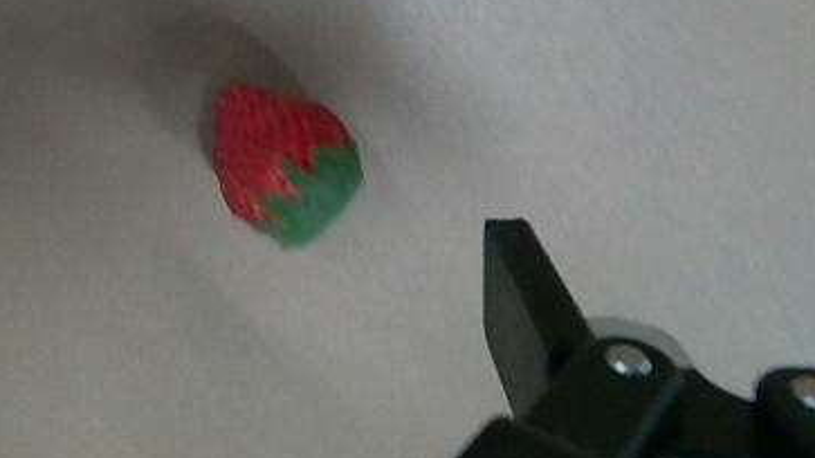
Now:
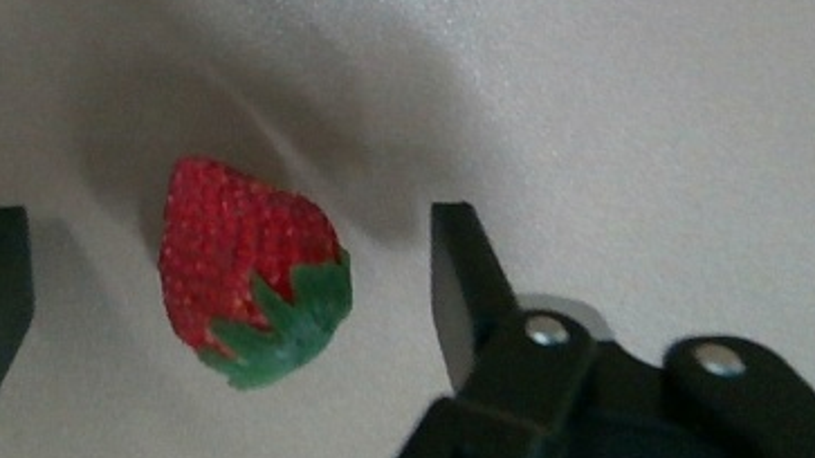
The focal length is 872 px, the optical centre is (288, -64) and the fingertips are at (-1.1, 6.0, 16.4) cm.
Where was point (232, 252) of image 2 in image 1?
[266, 146]
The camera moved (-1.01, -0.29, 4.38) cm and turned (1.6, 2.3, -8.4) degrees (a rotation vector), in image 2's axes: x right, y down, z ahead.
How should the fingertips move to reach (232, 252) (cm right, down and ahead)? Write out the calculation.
Same point in image 1: (266, 146)
Lens distortion: small
Corrected for the turn = (266, 146) rotated by (-1.6, -2.3, 8.4) degrees = (198, 164)
Disparity in y = 164 - 252 = -88 px
Pixels from centre = 164 - (-64) = 228 px
Depth = (focal length · move down - pixels from centre · move ahead) / disparity = (872 · (-0.29) - 228 · 4.38) / (-88) = (-252.88 - 998.64) / (-88) = -1251.52 / (-88) = 14.2 cm
Right of the camera = (x - centre x) · depth / focal length = (232 - 288) · 14.2 / 872 = -0.9 cm
Down from the camera = (y - centre y) · depth / focal length = (252 - (-64)) · 14.2 / 872 = 5.1 cm
From the fingertips = (right, down, depth) - fingertips = (-0.9, 5.1, 14.2) - (-1.1, 6.0, 16.4) = (0.2, -0.9, -2.2) cm
Is that point where the fingertips would close? maybe
